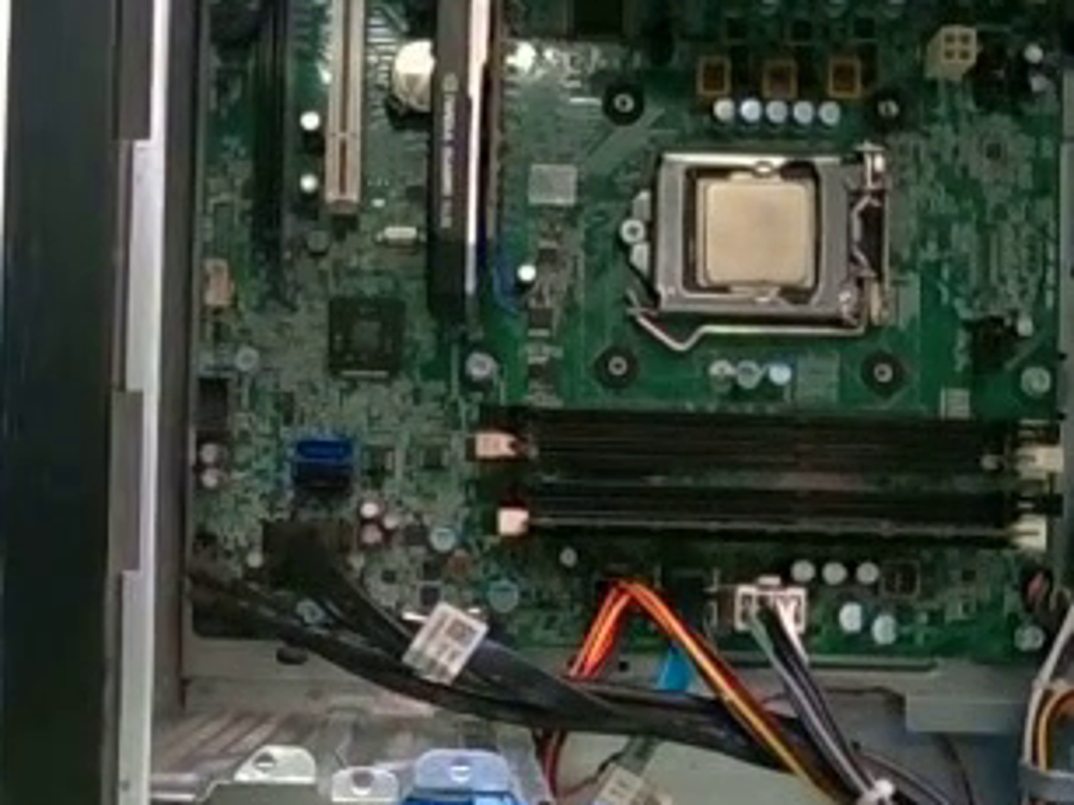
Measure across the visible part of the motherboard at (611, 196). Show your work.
Actual size ≈ 24.4 cm
Edge pixels: (201, 182), (1061, 212)
Apparent size = √((1061 - 201)² + (212 - 182)²) = 861 px
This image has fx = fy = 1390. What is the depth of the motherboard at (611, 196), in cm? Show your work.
Depth = focal length × actual size / apparent size = 1390 × 24.4 / 861 = 39.4 cm
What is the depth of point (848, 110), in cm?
39.0
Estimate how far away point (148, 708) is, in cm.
24.6
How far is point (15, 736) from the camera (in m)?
0.236
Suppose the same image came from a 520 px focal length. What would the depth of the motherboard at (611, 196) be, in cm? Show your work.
Depth = focal length × actual size / apparent size = 520 × 24.4 / 861 = 14.7 cm
